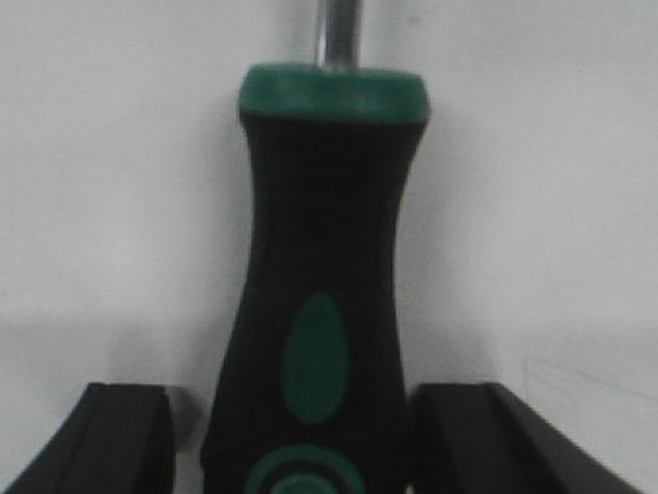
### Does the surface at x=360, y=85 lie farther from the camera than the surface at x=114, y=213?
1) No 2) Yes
1

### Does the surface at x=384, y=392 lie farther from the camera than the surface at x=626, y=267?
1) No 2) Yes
1

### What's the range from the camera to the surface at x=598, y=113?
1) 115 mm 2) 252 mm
1

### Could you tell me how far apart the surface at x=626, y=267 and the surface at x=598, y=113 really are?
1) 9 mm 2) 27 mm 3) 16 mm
2

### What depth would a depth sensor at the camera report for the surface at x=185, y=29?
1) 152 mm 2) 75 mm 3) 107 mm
3

